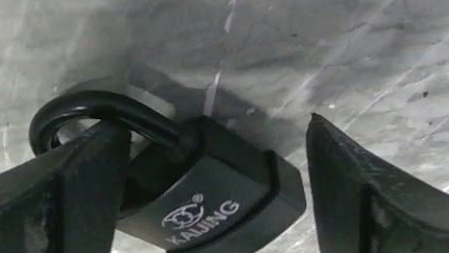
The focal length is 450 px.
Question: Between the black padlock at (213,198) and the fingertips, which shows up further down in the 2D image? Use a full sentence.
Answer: The black padlock at (213,198) is further down in the 2D image.

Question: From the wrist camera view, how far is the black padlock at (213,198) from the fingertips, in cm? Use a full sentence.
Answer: The black padlock at (213,198) is located 2.5 centimeters from the end effector's fingertips.

